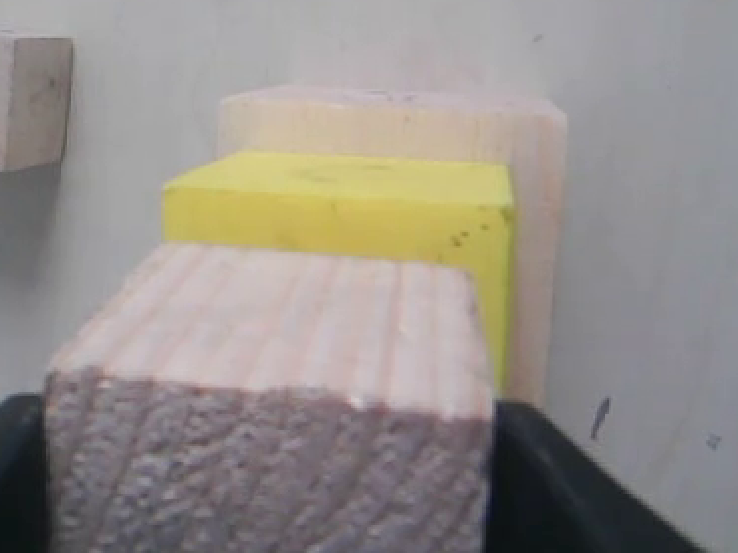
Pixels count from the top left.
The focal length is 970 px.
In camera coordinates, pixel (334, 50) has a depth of twenty-nine centimetres.
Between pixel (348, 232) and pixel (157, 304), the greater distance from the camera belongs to pixel (348, 232).
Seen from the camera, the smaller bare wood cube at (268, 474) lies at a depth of ten centimetres.
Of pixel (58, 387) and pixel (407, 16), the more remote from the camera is pixel (407, 16).
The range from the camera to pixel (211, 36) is thirty centimetres.
